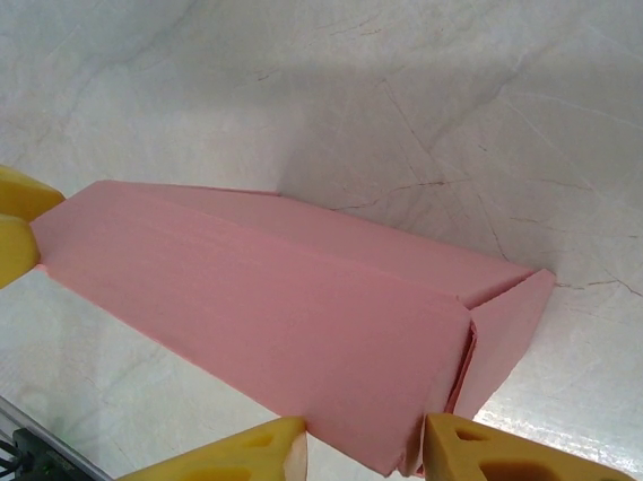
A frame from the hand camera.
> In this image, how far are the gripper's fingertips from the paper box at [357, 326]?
0.9 inches
